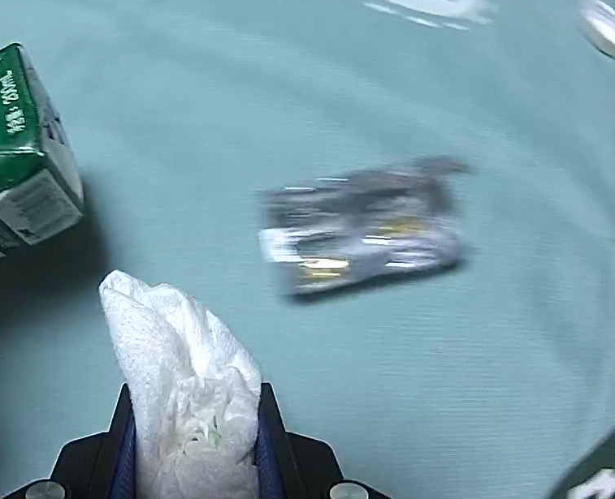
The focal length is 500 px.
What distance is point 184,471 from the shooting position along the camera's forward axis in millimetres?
94

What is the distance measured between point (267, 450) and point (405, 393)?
0.098 m

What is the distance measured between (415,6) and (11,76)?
20.8cm

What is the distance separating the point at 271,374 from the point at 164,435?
7.7 centimetres

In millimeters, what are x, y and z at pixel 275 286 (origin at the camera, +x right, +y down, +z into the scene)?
(-12, 13, 184)

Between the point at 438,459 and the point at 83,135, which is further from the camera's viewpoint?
the point at 83,135

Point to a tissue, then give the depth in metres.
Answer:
(197, 413), 0.103 metres

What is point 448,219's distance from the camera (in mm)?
202

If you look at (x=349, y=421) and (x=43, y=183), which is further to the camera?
(x=349, y=421)

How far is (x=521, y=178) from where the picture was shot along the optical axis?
0.708 ft

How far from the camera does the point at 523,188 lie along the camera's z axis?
21.4 cm

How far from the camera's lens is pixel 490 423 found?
17.8 cm

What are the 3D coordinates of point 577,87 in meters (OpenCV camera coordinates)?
(0.157, -0.091, 0.244)

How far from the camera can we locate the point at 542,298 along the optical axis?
19.8cm

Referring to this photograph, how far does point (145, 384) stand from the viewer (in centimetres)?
10.2

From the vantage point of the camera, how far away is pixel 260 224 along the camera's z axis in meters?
0.191

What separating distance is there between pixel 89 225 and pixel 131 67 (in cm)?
8.0

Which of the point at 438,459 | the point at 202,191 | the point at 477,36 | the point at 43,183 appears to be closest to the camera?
the point at 43,183
